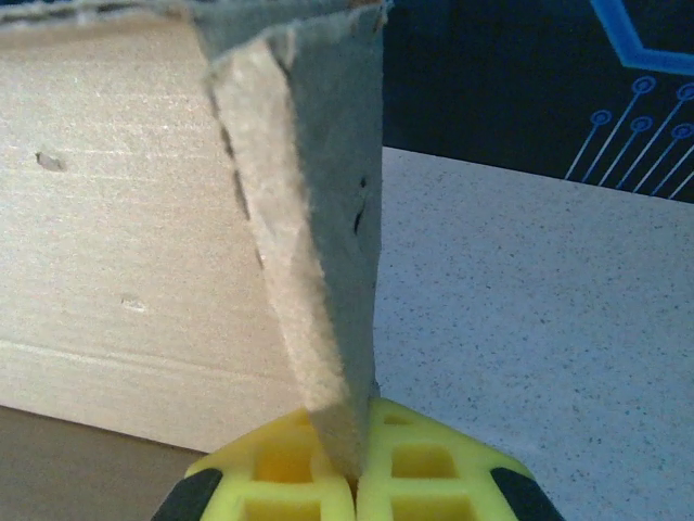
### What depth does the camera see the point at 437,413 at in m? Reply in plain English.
0.356 m, roughly.

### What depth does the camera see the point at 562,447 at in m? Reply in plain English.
0.339 m, roughly.

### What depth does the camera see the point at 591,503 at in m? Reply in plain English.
0.319 m, roughly.

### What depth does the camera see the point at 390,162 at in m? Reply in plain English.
0.502 m, roughly.

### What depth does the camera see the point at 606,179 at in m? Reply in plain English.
0.465 m, roughly.

